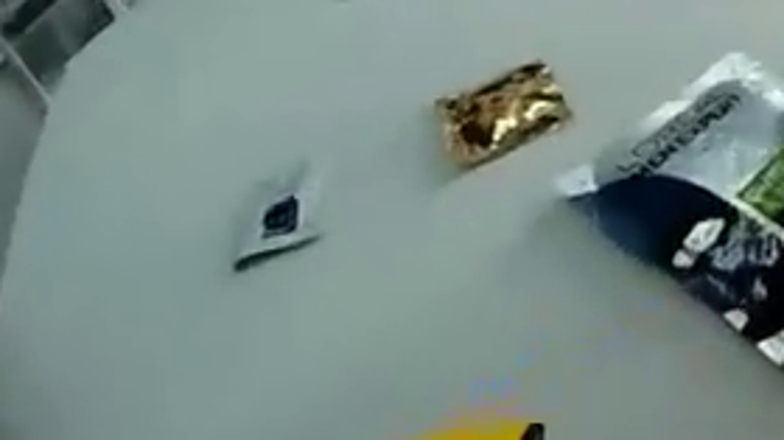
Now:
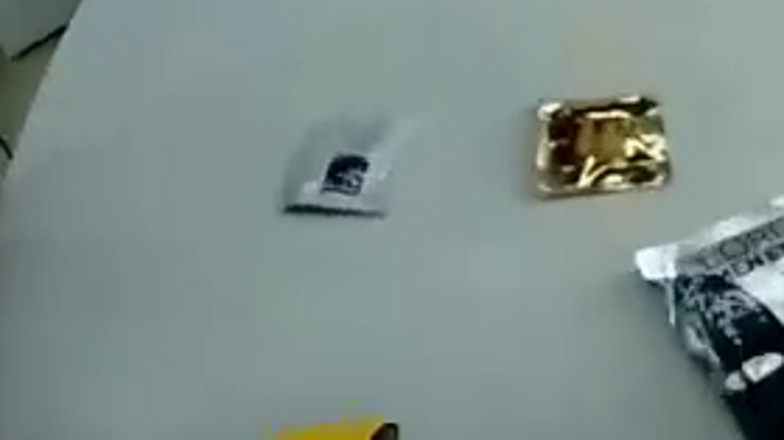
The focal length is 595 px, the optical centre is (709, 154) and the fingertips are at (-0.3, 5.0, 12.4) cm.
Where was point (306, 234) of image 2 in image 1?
[257, 281]
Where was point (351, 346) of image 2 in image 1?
[315, 361]
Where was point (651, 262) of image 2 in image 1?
[570, 183]
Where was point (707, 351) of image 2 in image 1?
[645, 242]
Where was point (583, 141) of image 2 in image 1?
[485, 114]
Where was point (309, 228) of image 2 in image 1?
[259, 275]
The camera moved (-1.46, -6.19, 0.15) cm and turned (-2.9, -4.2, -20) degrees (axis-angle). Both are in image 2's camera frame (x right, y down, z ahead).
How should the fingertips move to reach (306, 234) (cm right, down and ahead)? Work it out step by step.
In image 1: (257, 281)
Lens distortion: too large to triangulate
Depth by eye ≈ 22.9 cm
Right of the camera ≈ -18.8 cm
Down from the camera ≈ 3.7 cm
From the fingertips = (right, down, depth) - fingertips = (-18.8, 3.7, 22.9) - (-0.3, 5.0, 12.4) = (-18.5, -1.3, 10.5) cm
Between the fingers? no
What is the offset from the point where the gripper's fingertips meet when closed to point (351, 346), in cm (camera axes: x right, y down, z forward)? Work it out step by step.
In image 1: (315, 361)
Lens distortion: too large to triangulate
Depth by eye ≈ 20.0 cm
Right of the camera ≈ -14.5 cm
Down from the camera ≈ 7.8 cm
From the fingertips = (right, down, depth) - fingertips = (-14.5, 7.8, 20.0) - (-0.3, 5.0, 12.4) = (-14.2, 2.8, 7.6) cm
Between the fingers? no
